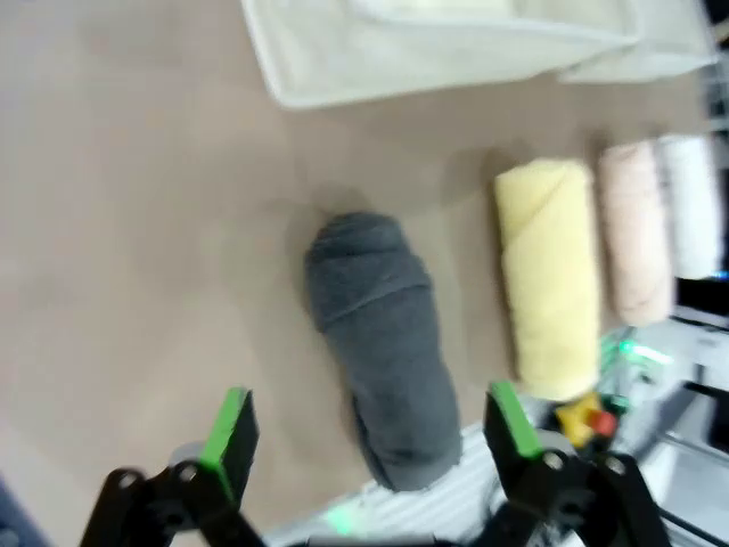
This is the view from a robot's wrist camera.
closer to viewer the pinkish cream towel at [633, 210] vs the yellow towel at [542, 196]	The yellow towel
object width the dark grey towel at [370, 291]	6.6 cm
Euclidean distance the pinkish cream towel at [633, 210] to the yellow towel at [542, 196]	16.6 cm
